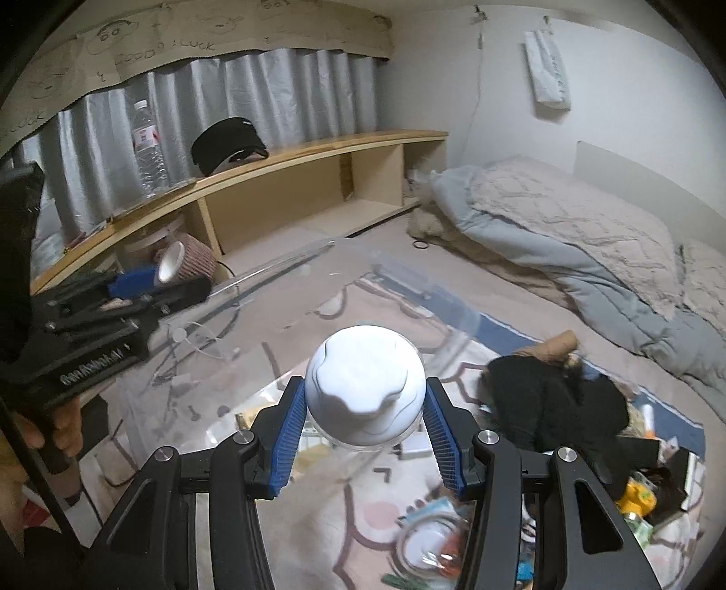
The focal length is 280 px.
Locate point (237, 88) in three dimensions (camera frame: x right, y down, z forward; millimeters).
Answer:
(-412, -723, 620)

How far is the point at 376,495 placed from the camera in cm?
31.5

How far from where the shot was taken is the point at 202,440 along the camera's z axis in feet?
1.180

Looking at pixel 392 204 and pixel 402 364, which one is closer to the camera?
pixel 402 364

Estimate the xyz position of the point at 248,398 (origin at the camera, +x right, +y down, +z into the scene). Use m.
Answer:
(-0.196, 0.145, 0.429)

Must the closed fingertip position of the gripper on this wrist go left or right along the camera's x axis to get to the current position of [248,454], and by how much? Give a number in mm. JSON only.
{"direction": "left", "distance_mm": 35}

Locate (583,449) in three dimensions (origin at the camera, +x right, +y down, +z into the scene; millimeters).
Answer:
(239, 150, 210)

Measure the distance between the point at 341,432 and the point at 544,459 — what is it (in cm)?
7.4

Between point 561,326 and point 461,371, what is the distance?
312mm

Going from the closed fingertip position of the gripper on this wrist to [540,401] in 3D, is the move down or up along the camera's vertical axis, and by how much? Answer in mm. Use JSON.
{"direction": "down", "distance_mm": 71}

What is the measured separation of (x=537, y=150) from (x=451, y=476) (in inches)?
46.05

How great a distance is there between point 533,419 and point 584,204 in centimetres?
66.2

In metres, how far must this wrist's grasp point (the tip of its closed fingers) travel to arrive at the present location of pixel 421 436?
0.293

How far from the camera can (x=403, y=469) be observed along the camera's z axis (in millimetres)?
347

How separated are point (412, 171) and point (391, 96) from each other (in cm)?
40.8

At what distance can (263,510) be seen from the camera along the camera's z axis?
0.293 m

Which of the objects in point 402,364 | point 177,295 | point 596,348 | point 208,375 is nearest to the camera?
point 402,364

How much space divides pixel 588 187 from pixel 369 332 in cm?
95.0

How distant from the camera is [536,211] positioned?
608 mm

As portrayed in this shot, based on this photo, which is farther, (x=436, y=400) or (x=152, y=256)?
(x=152, y=256)

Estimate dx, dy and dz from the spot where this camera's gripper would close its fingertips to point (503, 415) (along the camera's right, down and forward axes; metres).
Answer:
(0.164, 0.086, 0.161)

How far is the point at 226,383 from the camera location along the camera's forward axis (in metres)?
0.437

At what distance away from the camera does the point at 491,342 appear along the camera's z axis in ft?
1.705

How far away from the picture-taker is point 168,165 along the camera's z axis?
0.597 metres

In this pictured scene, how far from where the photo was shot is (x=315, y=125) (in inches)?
35.43

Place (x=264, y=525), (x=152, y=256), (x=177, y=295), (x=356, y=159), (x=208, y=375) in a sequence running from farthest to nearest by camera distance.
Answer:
(x=356, y=159) > (x=152, y=256) > (x=208, y=375) > (x=264, y=525) > (x=177, y=295)
